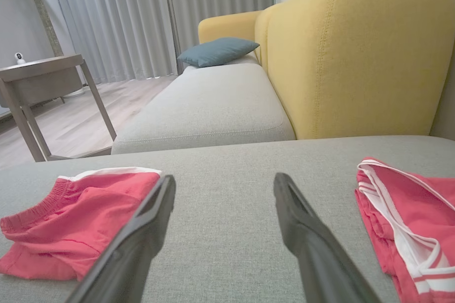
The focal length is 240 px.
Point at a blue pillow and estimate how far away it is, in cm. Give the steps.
Location: (212, 53)
Edge pixels: (184, 62), (252, 41)
Span in pixels = sqrt((252 - 184)^2 + (62 - 41)^2) = 71 px
Actual span: about 51.5 cm
Distance = focal length * actual span / span in pixels = 240 * 51.5 / 71 = 174.1 cm
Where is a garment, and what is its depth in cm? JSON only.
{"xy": [62, 232], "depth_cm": 28.5}
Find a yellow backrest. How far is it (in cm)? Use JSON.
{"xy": [360, 34], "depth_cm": 48.8}
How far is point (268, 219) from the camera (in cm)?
29.8
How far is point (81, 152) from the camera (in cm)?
154.9
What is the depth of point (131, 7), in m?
3.352
